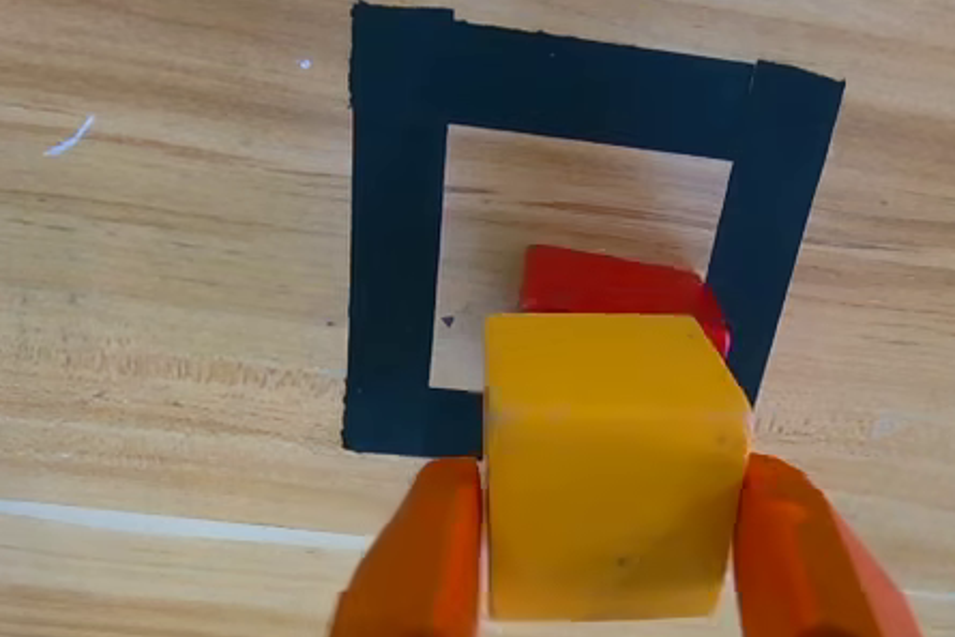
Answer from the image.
how wide the yellow cube at x=604, y=466 is?
Roughly 4.0 cm
Need depth of the red cube at x=614, y=288 from the camera.
Roughly 18.4 cm
